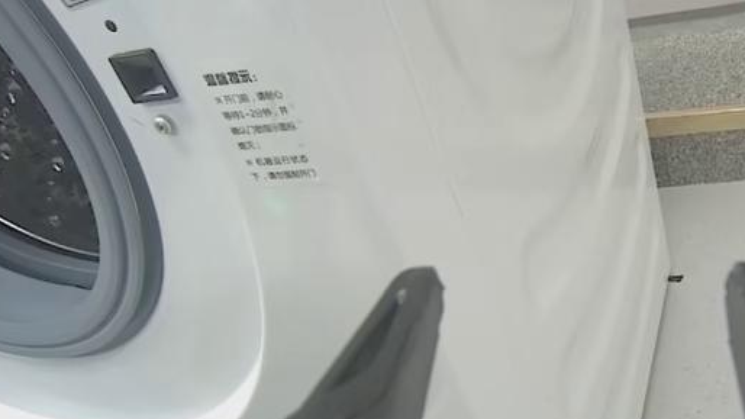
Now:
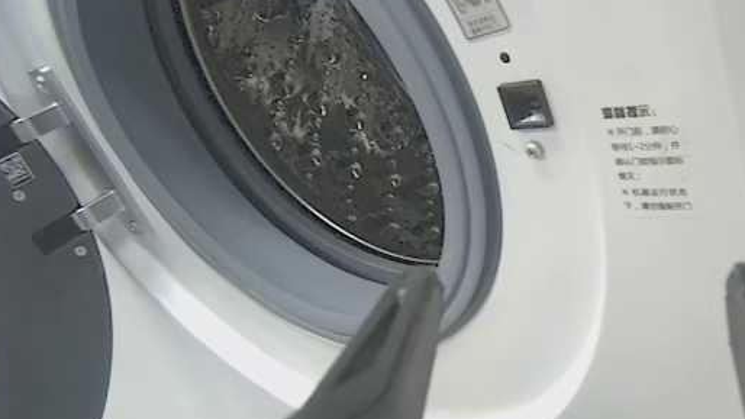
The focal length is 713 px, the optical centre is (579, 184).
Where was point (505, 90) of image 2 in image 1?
[117, 61]
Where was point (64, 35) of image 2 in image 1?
out of view
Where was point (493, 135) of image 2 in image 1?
[120, 111]
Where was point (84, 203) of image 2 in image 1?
out of view
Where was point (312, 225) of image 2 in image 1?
out of view
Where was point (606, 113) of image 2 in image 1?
[209, 81]
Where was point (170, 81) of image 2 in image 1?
out of view
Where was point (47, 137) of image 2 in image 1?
out of view
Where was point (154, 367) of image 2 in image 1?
out of view
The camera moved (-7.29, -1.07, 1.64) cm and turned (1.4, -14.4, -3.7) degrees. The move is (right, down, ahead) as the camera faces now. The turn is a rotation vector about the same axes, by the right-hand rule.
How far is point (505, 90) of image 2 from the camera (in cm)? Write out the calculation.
In image 1: (117, 61)
Lens distortion: small
With the camera's turn undone = (117, 61) rotated by (-1.4, 14.4, 3.7) degrees = (348, 71)
Parallax in x = 348 - 505 = -157 px
Pixels from centre = 348 - 579 = -231 px
Depth = (focal length * move right - pixels from centre * move ahead) / parallax = (713 * (-7.29) - (-231) * 1.64) / (-157) = (-5197.77 - (-378.84)) / (-157) = -4818.93 / (-157) = 30.7 cm
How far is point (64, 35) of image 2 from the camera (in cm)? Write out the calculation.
In image 1: out of view, so can't triangulate
Depth: about 44.4 cm
